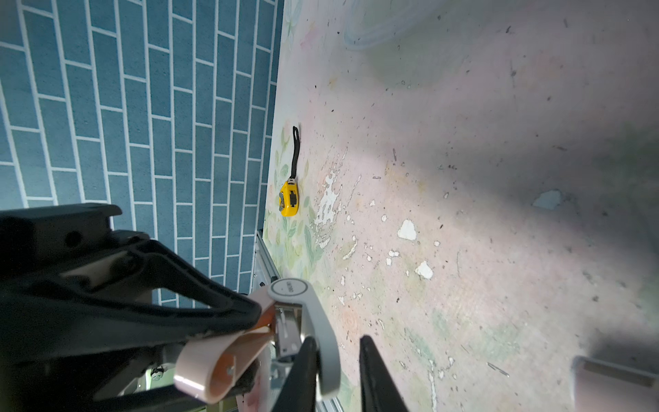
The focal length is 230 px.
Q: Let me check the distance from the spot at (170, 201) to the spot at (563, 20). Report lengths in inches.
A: ~27.7 in
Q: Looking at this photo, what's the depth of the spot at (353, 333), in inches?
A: ~11.1 in
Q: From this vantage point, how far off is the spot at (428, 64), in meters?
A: ~0.191 m
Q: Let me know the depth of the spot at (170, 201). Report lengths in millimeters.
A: ~580 mm
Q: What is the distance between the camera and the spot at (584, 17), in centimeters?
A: ~11.5 cm
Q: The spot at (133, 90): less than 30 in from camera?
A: yep
